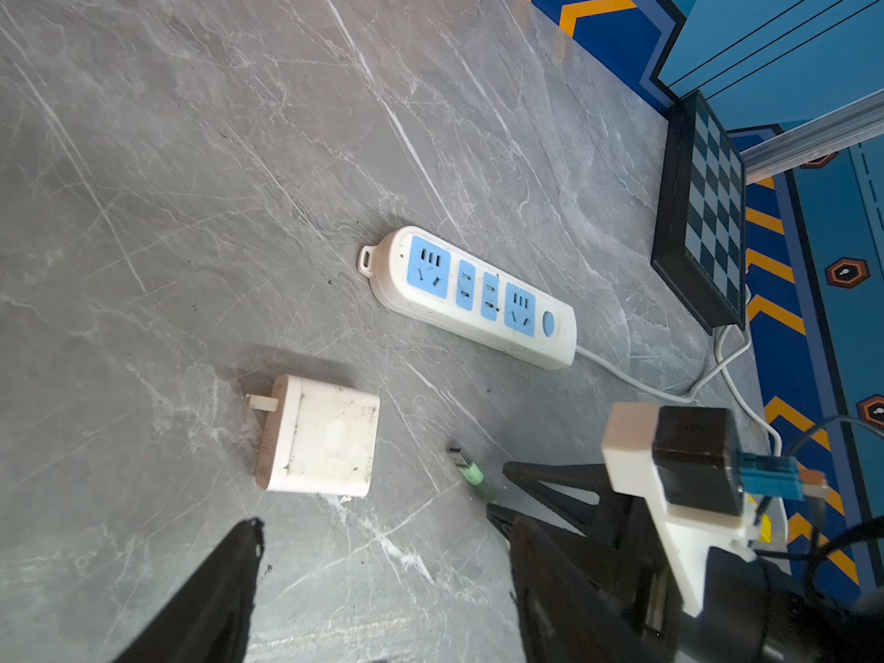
[request] Tell me the sideways offset of the power strip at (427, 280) relative to the end effector. Report lengths in centimetres.
[reply] 3 to the right
[request] Would the power strip remain out ahead of the end effector after it moves 10 centimeters forward? True or false?
[reply] true
[request] What about the white charger block at (320, 421), within 20 centimeters of the jaw tips? True or false?
[reply] true
